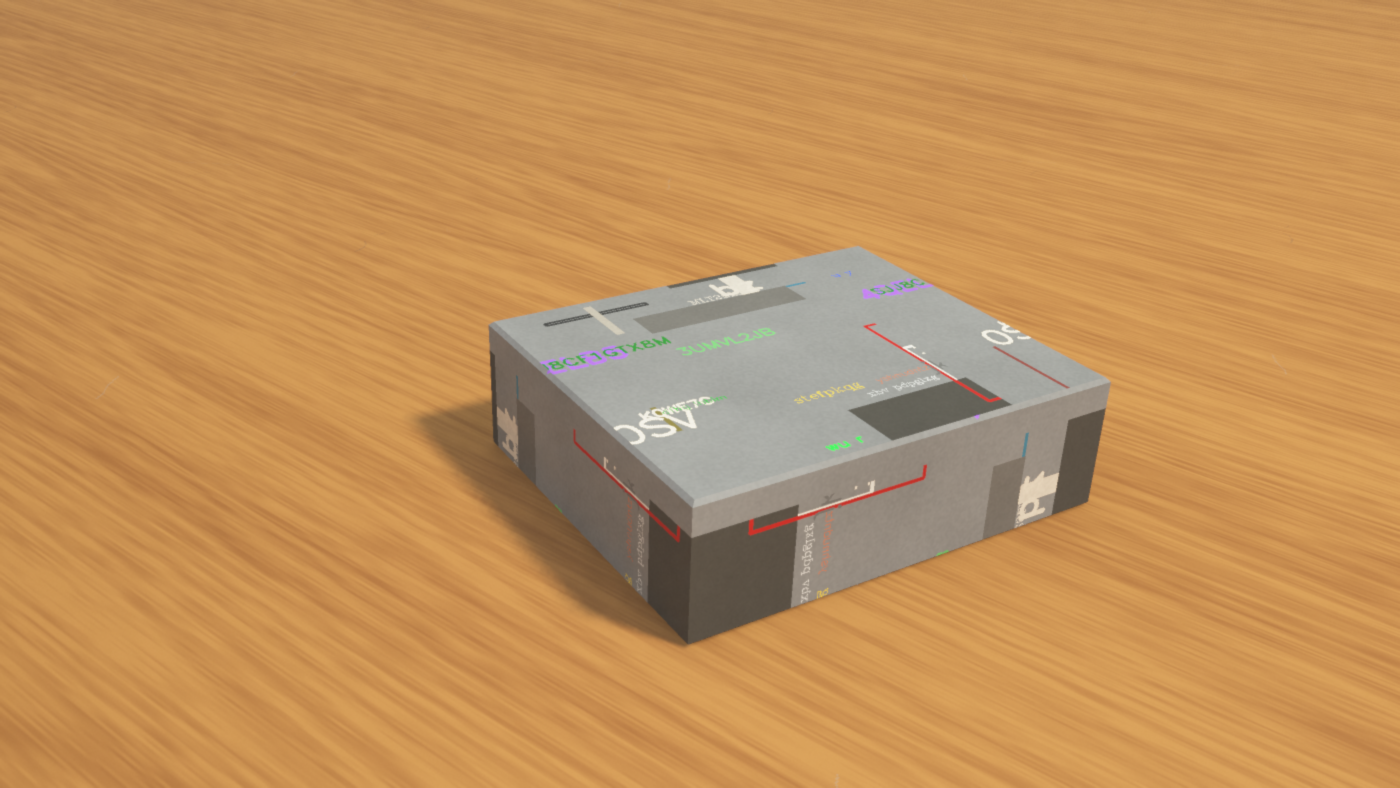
From the camera's point of view, which is nearer: point column 732, row 261 or the box at column 788, row 430?
Answer:
The box at column 788, row 430.
From the camera's point of view, which is nearer: point column 950, row 396 or point column 523, row 193?
Answer:
Point column 950, row 396.
From the camera's point of view, which is nearer: point column 149, row 279 or point column 907, row 459?
Answer:
Point column 907, row 459.
Using depth, how far is the box at column 788, row 430 from point column 484, row 459 (m)?
Answer:
0.071 meters.
Tell me the distance between the camera and point column 484, row 459. Use m.
Answer:
0.267 meters.
Work out how far point column 976, row 494 is from the camera's viewpoint. Use m.
Answer:
0.240 meters.
